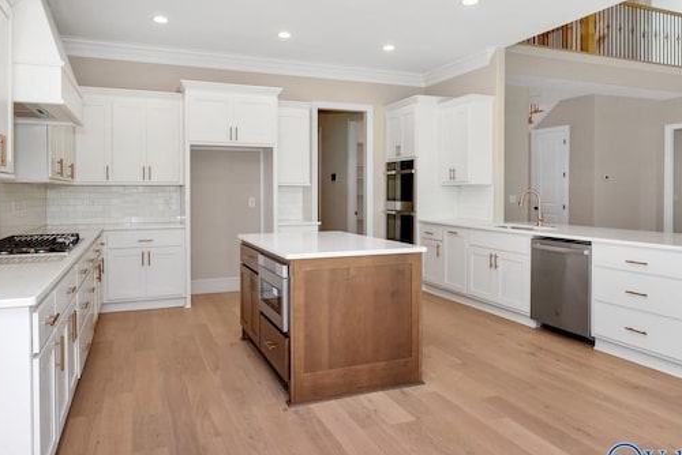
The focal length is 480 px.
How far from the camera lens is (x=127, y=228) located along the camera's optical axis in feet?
15.6

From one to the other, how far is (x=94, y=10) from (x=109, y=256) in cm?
234

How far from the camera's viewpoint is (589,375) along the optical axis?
3.37m

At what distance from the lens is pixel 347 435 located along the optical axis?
8.23 feet

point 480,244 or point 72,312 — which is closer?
point 72,312

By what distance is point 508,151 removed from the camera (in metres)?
6.83

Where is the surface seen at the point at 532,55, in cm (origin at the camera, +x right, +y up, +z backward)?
(237, 214, -595)

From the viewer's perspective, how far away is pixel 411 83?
259 inches

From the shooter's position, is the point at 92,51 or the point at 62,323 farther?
the point at 92,51

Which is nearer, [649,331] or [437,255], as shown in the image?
[649,331]

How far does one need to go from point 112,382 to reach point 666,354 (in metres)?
3.68

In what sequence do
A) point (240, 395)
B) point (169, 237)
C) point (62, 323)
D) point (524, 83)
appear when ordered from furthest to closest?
point (524, 83)
point (169, 237)
point (240, 395)
point (62, 323)

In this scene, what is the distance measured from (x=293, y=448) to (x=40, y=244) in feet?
6.75

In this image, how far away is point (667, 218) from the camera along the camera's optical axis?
315 inches

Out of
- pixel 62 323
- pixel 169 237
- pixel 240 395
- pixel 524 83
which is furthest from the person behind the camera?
pixel 524 83

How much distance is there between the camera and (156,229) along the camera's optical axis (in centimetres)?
481

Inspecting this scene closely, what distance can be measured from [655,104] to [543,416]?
6.92 m

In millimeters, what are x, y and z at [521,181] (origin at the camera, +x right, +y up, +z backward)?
(2608, 672, -7055)

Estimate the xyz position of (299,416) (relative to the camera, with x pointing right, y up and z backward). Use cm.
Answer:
(-24, -105, -271)

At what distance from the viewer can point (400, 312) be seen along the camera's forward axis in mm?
3059

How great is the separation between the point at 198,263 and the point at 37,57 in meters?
3.44

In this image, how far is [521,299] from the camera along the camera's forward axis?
451 centimetres

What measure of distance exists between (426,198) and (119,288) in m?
3.64
